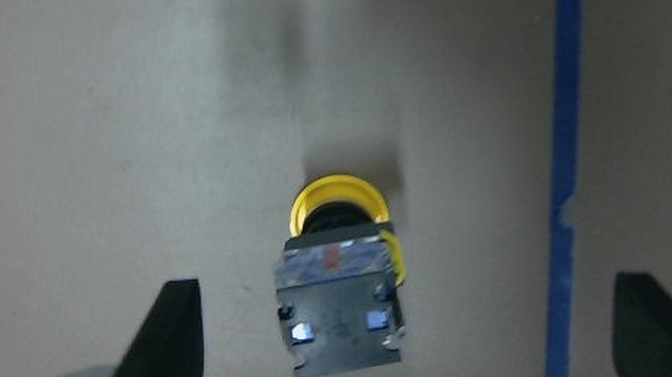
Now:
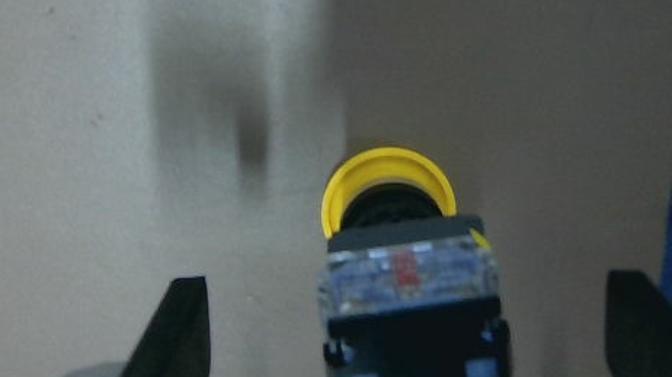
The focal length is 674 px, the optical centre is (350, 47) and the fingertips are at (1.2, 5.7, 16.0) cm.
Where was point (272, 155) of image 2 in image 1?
[252, 184]
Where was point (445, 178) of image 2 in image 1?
[379, 194]
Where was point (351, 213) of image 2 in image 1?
[307, 223]
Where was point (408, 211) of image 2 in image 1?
[344, 221]
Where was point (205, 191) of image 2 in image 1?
[205, 212]
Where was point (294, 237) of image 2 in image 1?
[270, 242]
